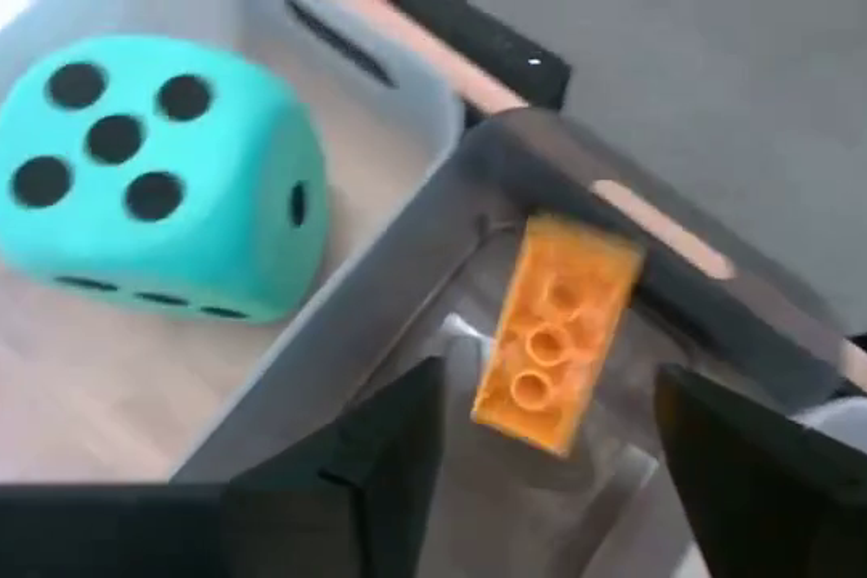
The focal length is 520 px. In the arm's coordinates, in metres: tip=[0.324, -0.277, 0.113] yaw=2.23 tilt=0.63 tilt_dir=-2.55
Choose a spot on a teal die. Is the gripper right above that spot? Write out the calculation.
Teal die: at (158, 198)
Spot straight below the gripper: (521, 401)
Error right in the picture ≈ -0.110 m
Error up in the picture ≈ 0.055 m
Picture right, in the arm's axes = (cos(yaw), sin(yaw)) = (cos(2.23), sin(2.23)) = (-0.612, 0.790)
Picture up, in the arm's axes = (-sin(yaw), cos(yaw)) = (-0.790, -0.612)
Move = error right × picture right + error up × picture up = -0.110 × (-0.612, 0.790) + 0.055 × (-0.790, -0.612) = (0.024, -0.121) m
New position = tip + move = (0.324, -0.277) + (0.024, -0.121) = (0.348, -0.398) m
Length of the move = √(0.024² + (-0.121)²) = 0.123 m
Lined up (within 0.02 m)? 0.123 ≥ 0.02, so no
